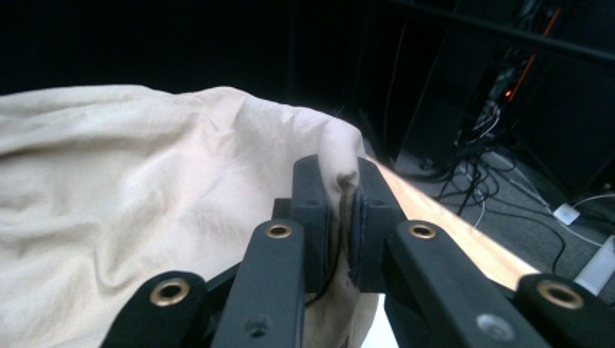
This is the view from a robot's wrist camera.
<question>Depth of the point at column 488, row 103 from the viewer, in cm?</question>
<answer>around 151 centimetres</answer>
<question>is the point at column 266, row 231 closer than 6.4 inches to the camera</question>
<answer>yes</answer>
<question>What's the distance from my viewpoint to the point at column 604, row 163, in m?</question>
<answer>around 1.14 metres</answer>
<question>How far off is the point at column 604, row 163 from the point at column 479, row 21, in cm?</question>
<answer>around 77 centimetres</answer>
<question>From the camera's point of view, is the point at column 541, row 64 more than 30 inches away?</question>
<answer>yes</answer>
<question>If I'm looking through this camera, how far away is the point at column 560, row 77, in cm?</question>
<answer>around 130 centimetres</answer>
